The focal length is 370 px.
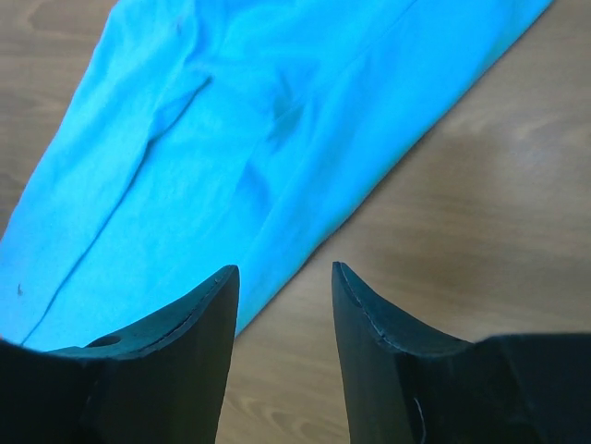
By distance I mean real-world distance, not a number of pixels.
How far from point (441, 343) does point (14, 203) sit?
0.435 metres

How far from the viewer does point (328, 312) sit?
0.238 meters

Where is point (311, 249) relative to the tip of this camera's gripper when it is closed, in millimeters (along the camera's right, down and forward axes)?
(14, -4, 82)

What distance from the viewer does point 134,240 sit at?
0.297 m

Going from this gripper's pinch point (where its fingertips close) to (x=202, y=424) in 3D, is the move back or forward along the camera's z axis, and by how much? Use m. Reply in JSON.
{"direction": "back", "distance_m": 0.055}

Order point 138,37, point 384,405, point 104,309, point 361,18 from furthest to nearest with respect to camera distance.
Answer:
1. point 104,309
2. point 138,37
3. point 361,18
4. point 384,405

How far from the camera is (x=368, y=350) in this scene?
0.077 m

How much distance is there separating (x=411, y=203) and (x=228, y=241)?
0.123 m

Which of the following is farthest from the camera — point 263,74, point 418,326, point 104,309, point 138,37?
point 104,309

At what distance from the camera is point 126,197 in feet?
0.965

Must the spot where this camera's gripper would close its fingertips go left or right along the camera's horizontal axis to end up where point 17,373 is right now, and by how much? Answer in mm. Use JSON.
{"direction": "left", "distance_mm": 24}

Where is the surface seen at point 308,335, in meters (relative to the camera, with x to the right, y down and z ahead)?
(0.008, 0.074, 0.246)

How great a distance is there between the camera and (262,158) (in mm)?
230

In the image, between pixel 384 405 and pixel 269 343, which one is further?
pixel 269 343

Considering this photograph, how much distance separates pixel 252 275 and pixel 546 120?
0.611 feet

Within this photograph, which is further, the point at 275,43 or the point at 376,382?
the point at 275,43

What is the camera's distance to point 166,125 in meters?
0.261

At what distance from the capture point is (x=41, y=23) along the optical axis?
31.3 cm

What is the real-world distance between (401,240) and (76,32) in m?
0.306

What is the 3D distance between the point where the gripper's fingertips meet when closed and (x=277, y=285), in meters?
0.098

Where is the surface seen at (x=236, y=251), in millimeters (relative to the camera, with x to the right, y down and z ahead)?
(-41, 18, 251)

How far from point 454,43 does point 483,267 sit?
0.117 m

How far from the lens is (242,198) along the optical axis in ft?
0.792

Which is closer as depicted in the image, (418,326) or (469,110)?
(418,326)

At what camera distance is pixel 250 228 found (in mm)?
243

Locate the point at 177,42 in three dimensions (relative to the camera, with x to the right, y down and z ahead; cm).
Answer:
(-8.1, -12.3, 24.5)

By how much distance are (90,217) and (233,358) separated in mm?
174
